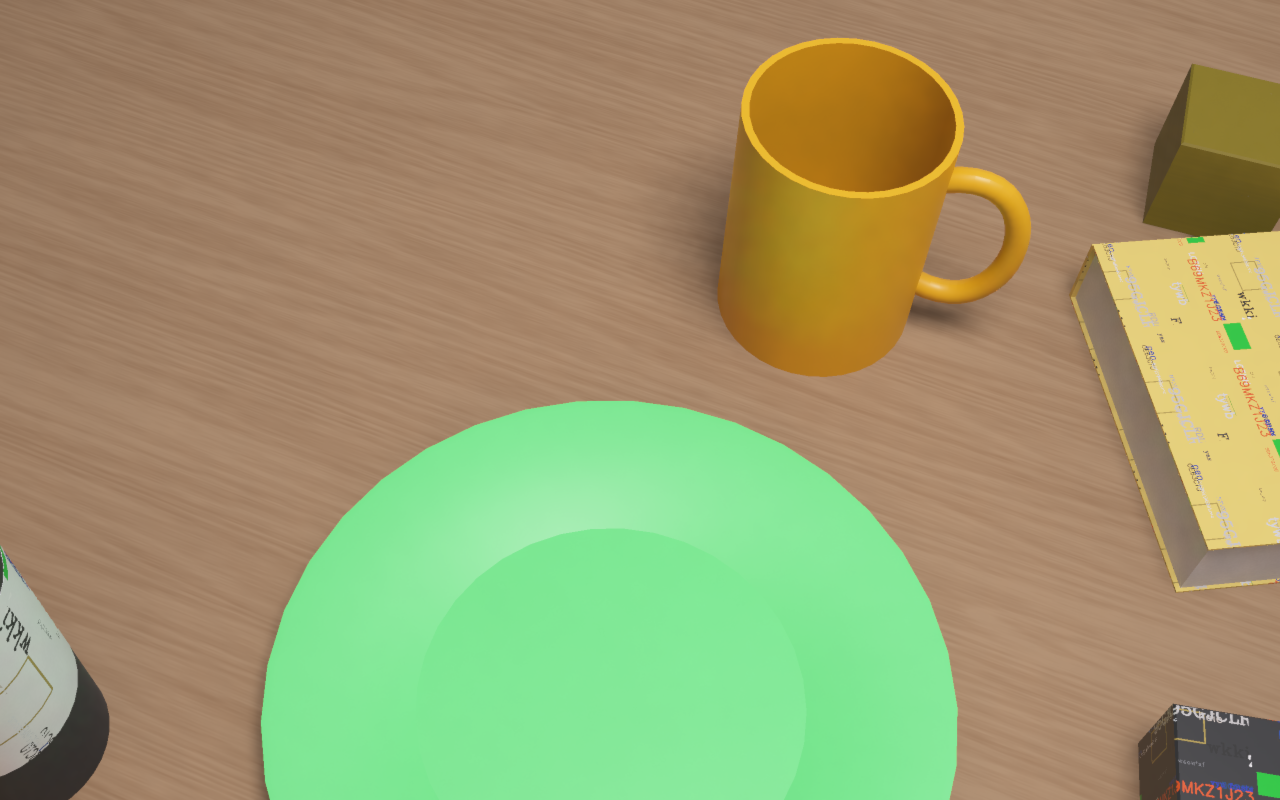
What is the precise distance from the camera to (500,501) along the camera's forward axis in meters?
0.558

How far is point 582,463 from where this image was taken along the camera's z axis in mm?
568

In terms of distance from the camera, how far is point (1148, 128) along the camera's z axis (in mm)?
698

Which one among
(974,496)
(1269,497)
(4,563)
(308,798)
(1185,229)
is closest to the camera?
(4,563)

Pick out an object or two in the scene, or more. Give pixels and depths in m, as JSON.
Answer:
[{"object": "block", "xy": [1217, 157], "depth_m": 0.620}]

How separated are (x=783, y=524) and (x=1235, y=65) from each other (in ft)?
1.200

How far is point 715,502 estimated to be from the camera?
562mm

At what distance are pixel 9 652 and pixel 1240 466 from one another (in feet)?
1.423

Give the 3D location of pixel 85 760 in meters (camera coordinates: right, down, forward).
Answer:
(-0.189, 0.123, 0.495)

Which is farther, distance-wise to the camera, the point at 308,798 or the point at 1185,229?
the point at 1185,229

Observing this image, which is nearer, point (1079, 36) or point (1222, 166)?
point (1222, 166)

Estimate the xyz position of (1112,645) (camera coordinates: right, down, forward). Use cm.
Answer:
(17.7, 9.2, 54.5)

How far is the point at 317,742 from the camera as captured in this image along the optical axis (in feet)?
1.639

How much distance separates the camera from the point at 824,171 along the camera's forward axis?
62.2 cm

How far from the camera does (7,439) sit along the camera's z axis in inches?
22.76

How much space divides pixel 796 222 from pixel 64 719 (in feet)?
1.000

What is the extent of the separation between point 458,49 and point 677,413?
246 millimetres

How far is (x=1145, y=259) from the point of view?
1.987ft
